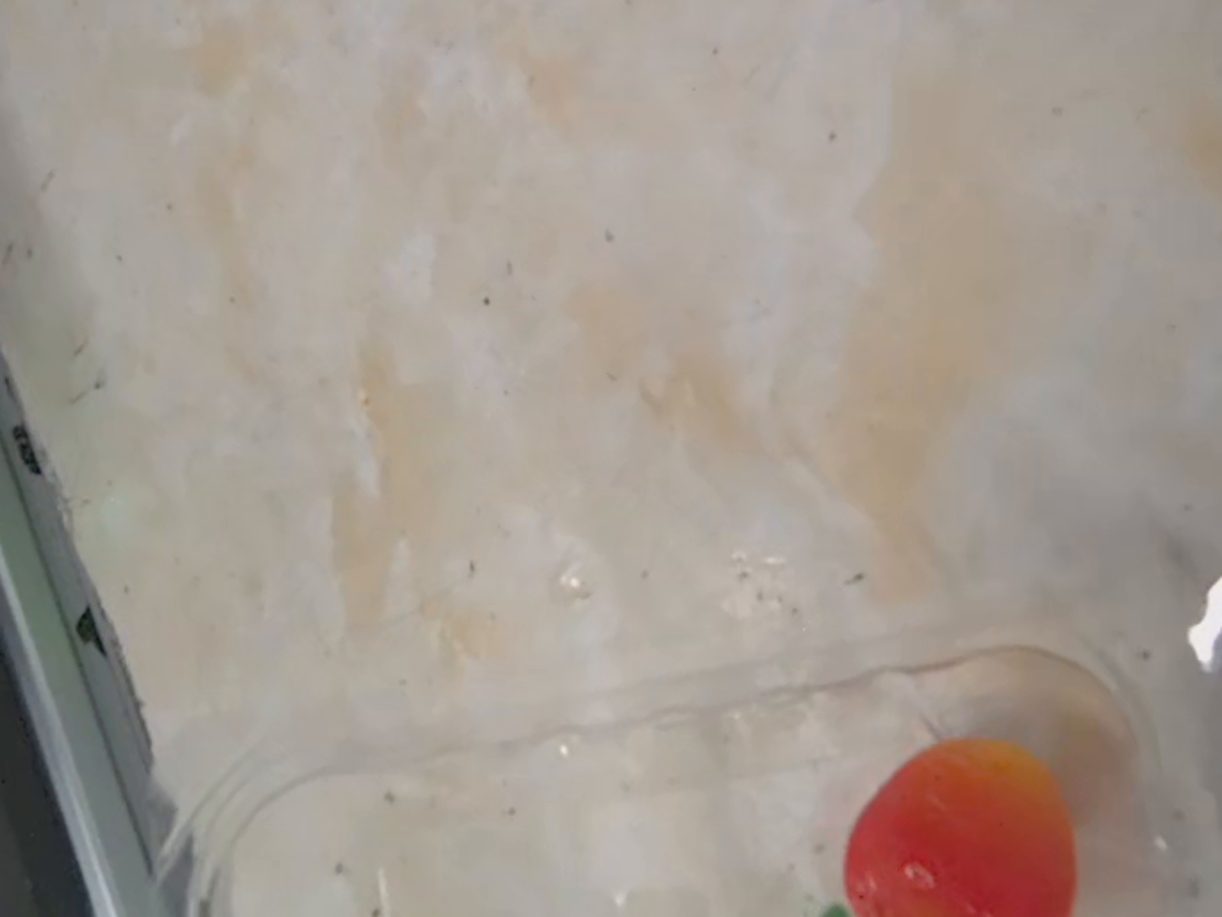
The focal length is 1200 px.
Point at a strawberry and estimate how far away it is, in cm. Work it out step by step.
Pixel: (960, 850)
Edge pixels: (863, 811), (1076, 877)
Apparent size = √((1076 − 863)² + (877 − 811)²) = 223 px
Physical size ≈ 2.4 cm
Depth = focal length × physical size / apparent size = 1200 × 2.4 / 223 = 12.9 cm
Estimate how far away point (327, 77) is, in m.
0.22
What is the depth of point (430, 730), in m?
0.20
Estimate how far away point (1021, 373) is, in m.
0.15
